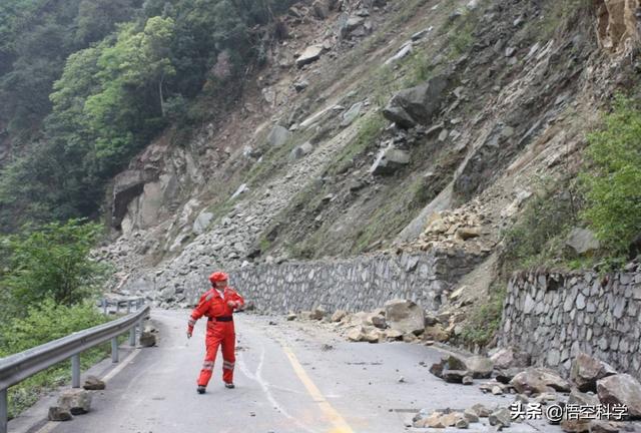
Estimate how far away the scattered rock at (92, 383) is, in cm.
840.6
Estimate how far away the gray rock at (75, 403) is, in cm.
700.8
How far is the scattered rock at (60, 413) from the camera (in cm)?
675.0
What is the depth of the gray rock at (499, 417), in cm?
607.8
